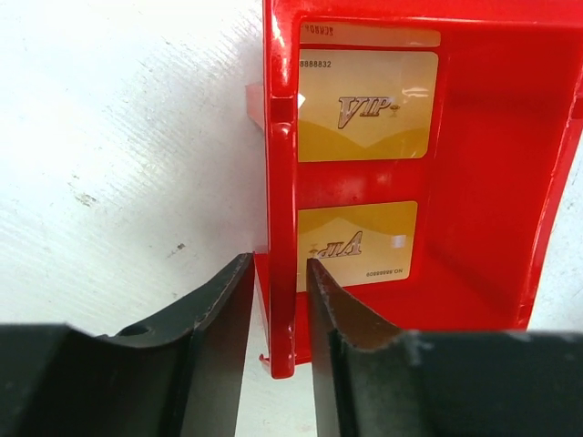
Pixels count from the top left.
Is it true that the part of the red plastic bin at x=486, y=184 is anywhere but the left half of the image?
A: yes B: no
A: yes
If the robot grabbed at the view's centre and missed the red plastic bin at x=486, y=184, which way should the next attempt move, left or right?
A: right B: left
A: right
